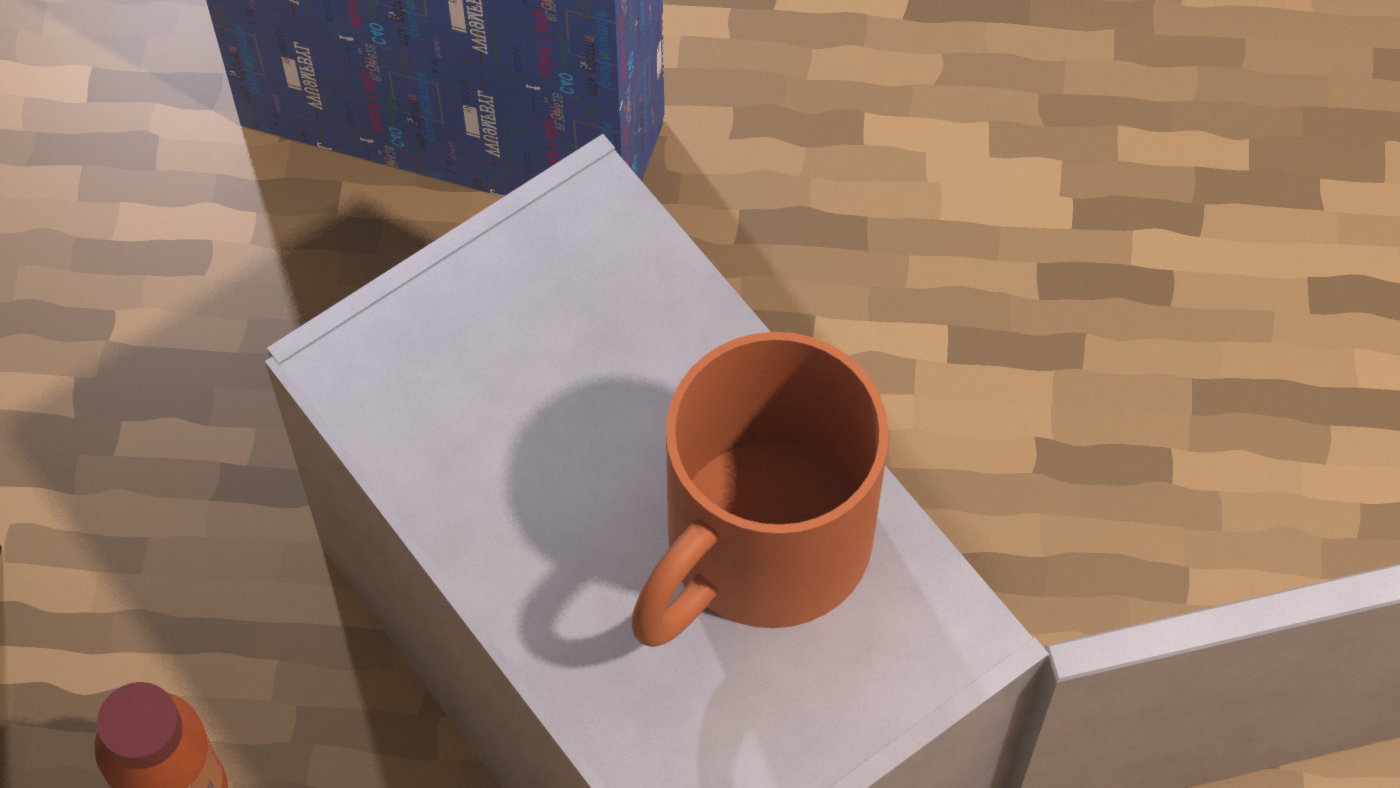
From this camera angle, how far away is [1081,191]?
1.253 m

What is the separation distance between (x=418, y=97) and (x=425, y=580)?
0.278 m

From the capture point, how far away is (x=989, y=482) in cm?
119.0

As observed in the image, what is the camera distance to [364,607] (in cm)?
116.4

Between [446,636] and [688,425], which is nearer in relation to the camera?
[688,425]

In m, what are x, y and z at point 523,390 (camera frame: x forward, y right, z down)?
(1.013, -0.064, -0.001)

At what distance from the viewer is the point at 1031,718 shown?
3.356 ft

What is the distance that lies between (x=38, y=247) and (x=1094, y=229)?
468 mm

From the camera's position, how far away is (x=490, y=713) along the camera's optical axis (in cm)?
104.3

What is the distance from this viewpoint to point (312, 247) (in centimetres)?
123.9

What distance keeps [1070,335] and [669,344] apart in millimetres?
264

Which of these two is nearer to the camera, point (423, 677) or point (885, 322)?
point (423, 677)

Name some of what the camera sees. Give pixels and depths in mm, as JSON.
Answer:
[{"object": "mug", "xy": [766, 465], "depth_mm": 996}]

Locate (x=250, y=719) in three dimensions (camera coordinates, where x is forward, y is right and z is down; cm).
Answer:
(114.3, -18.4, 13.3)

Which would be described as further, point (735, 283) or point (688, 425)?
point (735, 283)

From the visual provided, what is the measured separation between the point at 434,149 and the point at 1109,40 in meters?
0.315

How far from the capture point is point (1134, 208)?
4.097 ft

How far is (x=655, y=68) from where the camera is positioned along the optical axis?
120.9 centimetres
